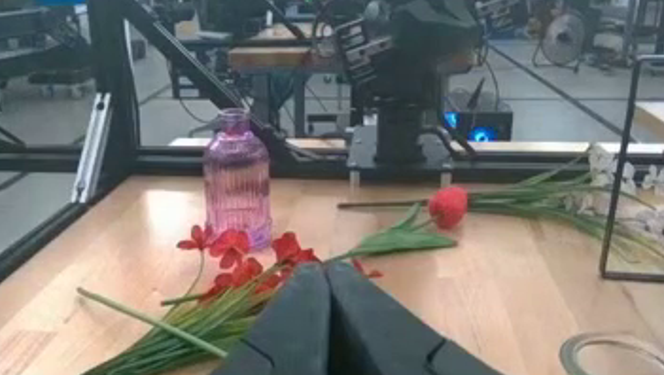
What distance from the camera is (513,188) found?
69.9 cm

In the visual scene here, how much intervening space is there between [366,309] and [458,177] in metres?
0.684

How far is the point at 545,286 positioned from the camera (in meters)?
0.517

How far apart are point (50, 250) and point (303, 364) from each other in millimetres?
574

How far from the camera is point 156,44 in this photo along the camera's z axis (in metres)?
0.729

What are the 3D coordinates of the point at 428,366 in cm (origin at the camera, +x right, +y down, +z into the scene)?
(1.0, 2.0, 6.9)

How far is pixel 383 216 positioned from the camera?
2.149 ft

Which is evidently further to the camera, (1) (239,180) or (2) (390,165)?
(2) (390,165)

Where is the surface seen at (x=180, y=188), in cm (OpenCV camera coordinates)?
(-18.7, 0.1, 73.8)

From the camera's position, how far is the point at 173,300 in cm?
46.7

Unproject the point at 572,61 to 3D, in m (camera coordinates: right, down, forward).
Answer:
(1.687, -0.892, 4.530)

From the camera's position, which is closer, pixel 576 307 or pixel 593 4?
pixel 576 307

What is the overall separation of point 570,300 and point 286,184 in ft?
1.192

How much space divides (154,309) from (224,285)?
0.063 m

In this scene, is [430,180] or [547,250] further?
[430,180]

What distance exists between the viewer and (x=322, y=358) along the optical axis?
70mm

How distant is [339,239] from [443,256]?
100 mm

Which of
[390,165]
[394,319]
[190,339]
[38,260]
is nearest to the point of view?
[394,319]

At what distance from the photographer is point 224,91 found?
752 millimetres

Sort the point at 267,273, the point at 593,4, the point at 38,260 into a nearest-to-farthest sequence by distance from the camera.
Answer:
the point at 267,273, the point at 38,260, the point at 593,4

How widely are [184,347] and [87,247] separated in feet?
0.755

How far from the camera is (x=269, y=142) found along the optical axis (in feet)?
2.528

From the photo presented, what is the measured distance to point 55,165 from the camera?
2.598 feet
